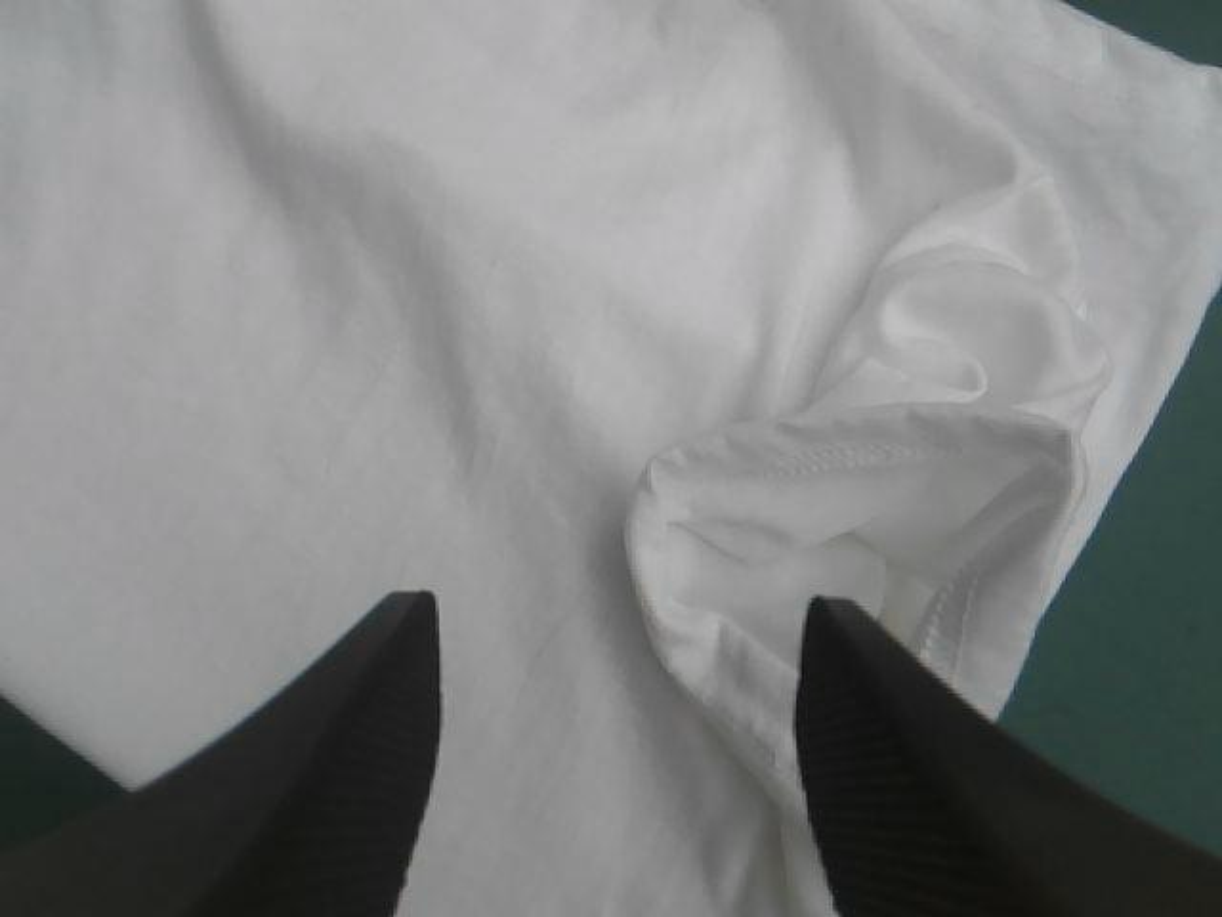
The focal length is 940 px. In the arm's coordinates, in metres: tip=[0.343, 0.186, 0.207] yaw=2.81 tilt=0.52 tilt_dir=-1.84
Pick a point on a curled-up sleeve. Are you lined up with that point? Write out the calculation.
Curled-up sleeve: at (900, 478)
Going straight down, the gripper lands at: (627, 616)
Offset right in the picture ≈ 0.064 m
Offset up in the picture ≈ 0.035 m
Picture right, in the arm's axes = (cos(yaw), sin(yaw)) = (cos(2.81), sin(2.81)) = (-0.946, 0.326)
Picture up, in the arm's axes = (-sin(yaw), cos(yaw)) = (-0.326, -0.946)
Move = offset right × picture right + offset up × picture up = 0.064 × (-0.946, 0.326) + 0.035 × (-0.326, -0.946) = (-0.072, -0.012) m
Target = tip + move = (0.343, 0.186) + (-0.072, -0.012) = (0.271, 0.174) m
Distance to move = √((-0.072)² + (-0.012)²) = 0.073 m
Lined up (within 0.02 m)? 0.073 ≥ 0.02, so no
